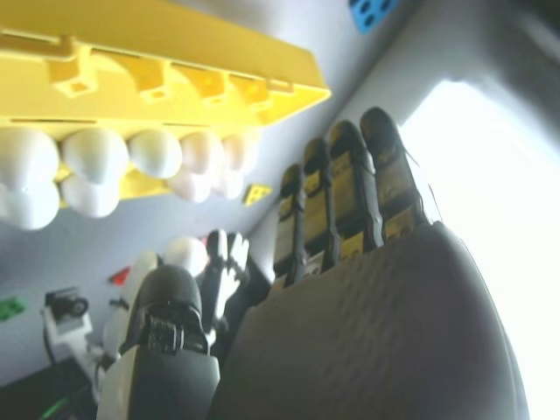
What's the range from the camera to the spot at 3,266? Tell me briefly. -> The depth of the spot at 3,266 is 0.276 meters.
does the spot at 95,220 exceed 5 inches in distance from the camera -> yep
